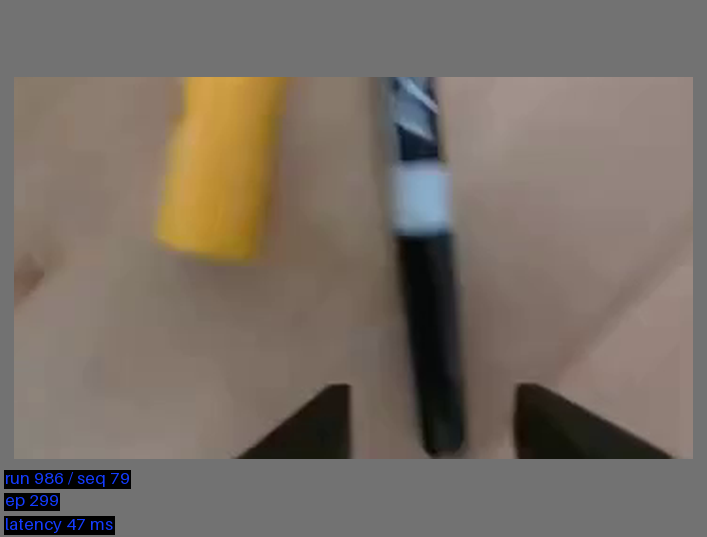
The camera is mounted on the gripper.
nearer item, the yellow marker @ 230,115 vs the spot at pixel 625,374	the yellow marker @ 230,115
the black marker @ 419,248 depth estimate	12.0cm
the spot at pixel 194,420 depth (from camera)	12.9cm
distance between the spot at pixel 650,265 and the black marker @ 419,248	5.4cm
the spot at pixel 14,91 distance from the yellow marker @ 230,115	4.4cm
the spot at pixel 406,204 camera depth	11.9cm
